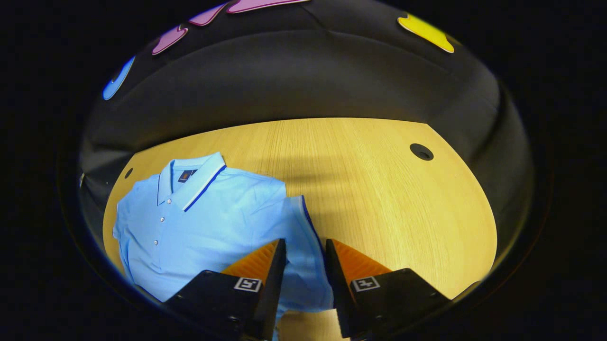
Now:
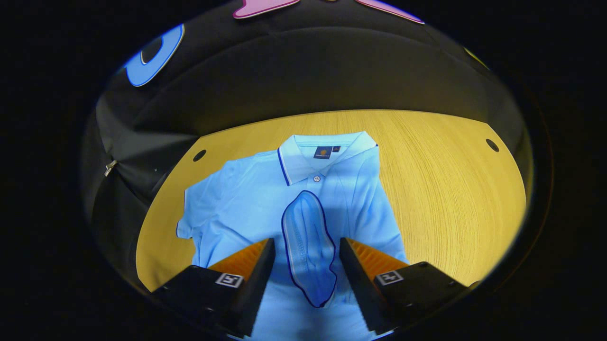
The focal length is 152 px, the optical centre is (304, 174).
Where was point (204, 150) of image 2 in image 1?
[131, 168]
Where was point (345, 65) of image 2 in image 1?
[215, 83]
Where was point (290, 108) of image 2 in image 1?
[184, 130]
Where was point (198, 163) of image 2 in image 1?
[126, 180]
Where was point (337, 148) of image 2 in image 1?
[194, 171]
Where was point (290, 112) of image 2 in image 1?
[184, 133]
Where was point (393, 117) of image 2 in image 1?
[267, 131]
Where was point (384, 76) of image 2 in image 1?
[255, 87]
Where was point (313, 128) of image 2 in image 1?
[190, 151]
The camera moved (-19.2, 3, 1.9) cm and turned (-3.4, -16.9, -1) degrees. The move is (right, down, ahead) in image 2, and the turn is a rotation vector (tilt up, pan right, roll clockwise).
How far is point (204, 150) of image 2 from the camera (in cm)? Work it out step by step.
Same point in image 1: (131, 168)
Lens distortion: too large to triangulate
Estimated depth ≈ 38.4 cm
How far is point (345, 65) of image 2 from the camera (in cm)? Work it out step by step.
Same point in image 1: (215, 83)
Lens distortion: too large to triangulate
Estimated depth ≈ 22.4 cm
